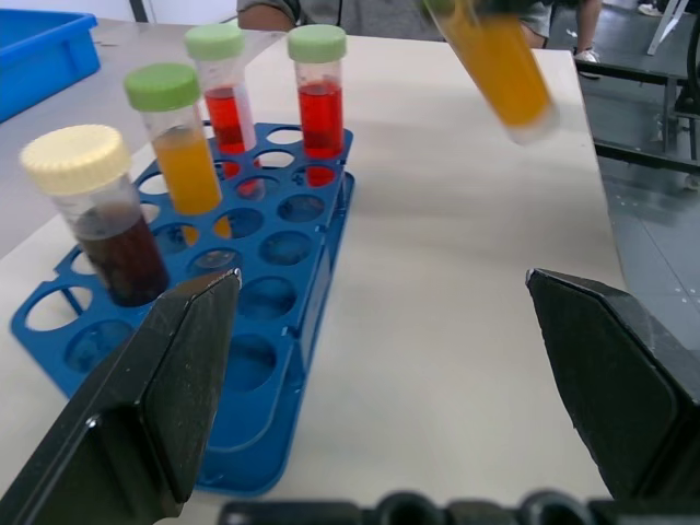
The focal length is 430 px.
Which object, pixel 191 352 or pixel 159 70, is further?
pixel 159 70

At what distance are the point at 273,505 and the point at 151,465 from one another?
24 mm

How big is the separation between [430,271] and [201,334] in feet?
0.686

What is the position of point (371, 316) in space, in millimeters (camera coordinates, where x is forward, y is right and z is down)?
(246, 12, 30)

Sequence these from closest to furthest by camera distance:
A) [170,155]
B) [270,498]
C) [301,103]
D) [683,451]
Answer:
[683,451] → [270,498] → [170,155] → [301,103]

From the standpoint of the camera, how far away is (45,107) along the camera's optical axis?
458 mm

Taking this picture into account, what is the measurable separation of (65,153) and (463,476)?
7.77 inches

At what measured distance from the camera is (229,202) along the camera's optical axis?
0.818 ft

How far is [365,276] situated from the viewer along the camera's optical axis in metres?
0.271

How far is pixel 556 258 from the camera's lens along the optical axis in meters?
0.278

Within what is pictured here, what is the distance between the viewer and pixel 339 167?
0.277 meters

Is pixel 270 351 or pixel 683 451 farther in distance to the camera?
pixel 270 351

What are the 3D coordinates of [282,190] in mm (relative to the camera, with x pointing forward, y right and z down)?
(259, -40, -43)

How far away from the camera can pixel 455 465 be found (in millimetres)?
183

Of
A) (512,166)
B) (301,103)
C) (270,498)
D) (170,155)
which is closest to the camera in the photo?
(270,498)

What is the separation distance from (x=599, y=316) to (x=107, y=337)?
19.3 cm

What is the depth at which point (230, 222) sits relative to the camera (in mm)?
249

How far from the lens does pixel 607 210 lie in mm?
316

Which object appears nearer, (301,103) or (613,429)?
(613,429)

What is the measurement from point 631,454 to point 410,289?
194 millimetres

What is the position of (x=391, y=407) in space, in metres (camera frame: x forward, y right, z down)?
(0.204, 0.019, 0.068)

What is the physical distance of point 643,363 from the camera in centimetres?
6.3

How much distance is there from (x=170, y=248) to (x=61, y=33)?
0.399 m
